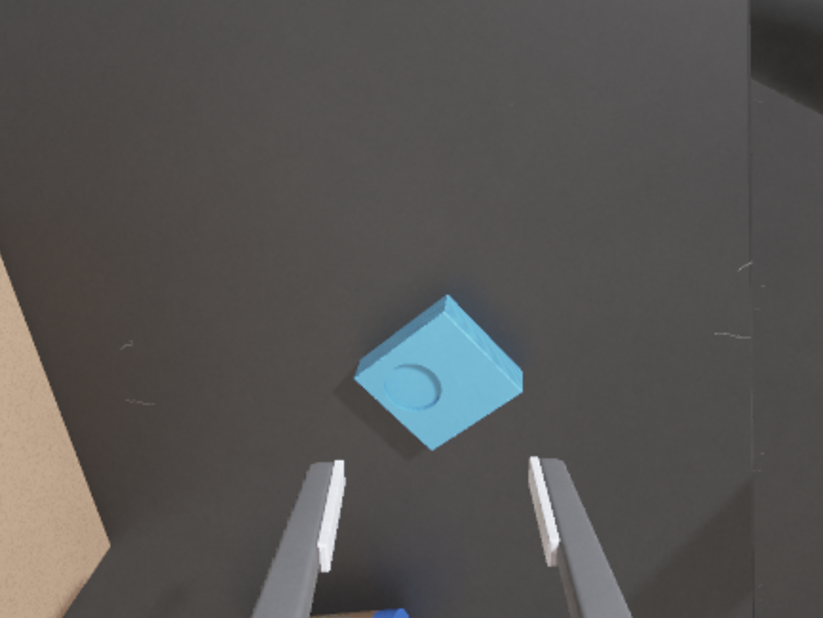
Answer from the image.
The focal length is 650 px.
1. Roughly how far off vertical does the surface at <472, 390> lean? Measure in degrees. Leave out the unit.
90
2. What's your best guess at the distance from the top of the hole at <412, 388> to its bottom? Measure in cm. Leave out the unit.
0.4
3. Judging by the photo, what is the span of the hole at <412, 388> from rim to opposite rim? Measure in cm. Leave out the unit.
3.1
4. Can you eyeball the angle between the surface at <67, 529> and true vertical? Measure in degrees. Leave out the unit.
0
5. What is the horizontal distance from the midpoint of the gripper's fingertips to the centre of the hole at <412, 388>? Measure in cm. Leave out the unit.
10.9
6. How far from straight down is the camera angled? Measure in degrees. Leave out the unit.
31
